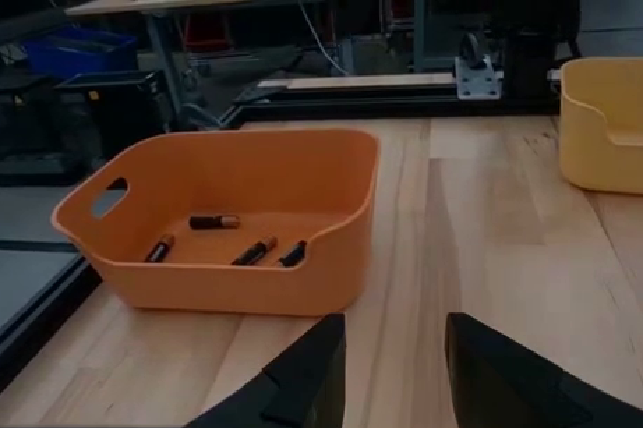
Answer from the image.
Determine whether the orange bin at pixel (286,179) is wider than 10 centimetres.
yes
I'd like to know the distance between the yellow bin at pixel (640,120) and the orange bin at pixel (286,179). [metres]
~0.370 metres
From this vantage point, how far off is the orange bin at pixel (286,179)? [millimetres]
~377 millimetres
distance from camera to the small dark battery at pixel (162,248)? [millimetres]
~364 millimetres
